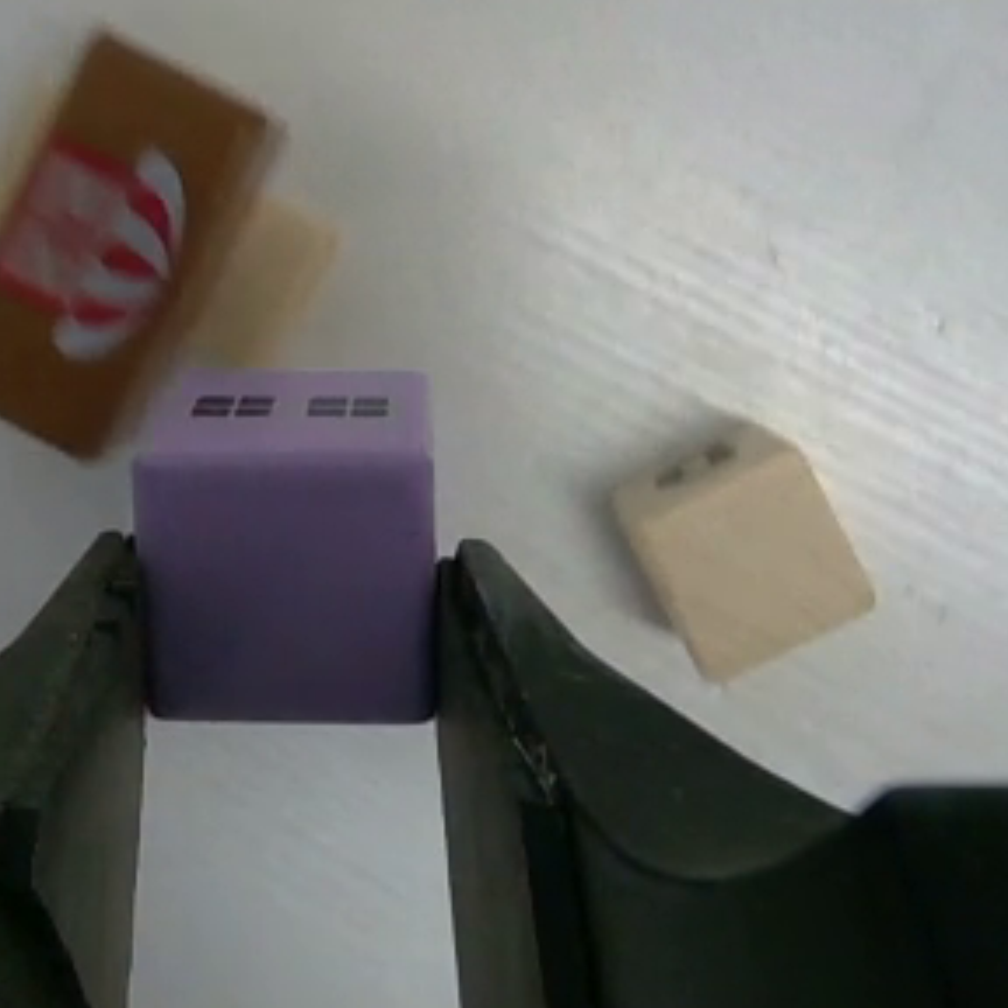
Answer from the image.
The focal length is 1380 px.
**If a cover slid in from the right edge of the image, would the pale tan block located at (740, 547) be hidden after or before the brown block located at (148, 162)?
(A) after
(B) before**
B

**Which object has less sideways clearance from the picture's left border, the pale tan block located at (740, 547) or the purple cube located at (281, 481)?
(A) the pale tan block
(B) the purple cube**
B

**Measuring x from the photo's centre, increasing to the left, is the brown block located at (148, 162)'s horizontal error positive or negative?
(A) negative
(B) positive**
B

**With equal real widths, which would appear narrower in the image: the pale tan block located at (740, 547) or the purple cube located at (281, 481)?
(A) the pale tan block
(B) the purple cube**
A

